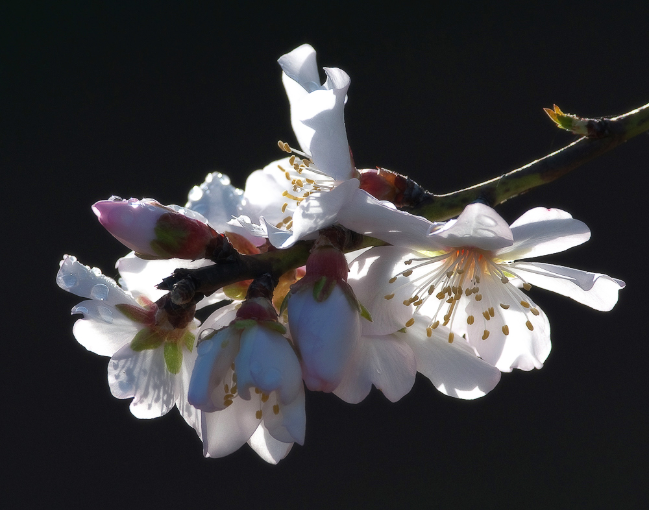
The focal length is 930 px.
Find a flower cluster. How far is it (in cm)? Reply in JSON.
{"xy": [314, 286], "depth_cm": 12.2}
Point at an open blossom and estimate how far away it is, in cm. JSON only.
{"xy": [483, 274], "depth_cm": 14.0}
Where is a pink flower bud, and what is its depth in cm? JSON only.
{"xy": [156, 228], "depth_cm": 12.1}
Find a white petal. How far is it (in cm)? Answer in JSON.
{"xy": [572, 283], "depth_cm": 13.1}
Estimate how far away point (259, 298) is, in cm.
12.3
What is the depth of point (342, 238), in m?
0.127
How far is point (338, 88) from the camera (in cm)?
12.8
